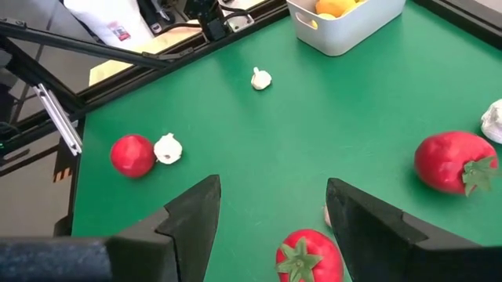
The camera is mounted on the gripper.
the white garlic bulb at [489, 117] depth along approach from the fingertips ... 19.5 cm
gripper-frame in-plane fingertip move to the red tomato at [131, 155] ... Left: 19.9 cm, down: 10.2 cm
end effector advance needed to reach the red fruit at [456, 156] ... 13.3 cm
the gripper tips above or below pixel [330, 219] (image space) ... Above
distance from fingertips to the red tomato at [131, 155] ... 34.8 cm
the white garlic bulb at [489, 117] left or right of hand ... Right
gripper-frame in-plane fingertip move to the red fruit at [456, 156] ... Right: 19.1 cm, down: 4.4 cm
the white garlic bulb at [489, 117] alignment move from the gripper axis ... Right: 27.0 cm, down: 2.1 cm
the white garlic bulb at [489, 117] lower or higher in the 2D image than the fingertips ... Higher
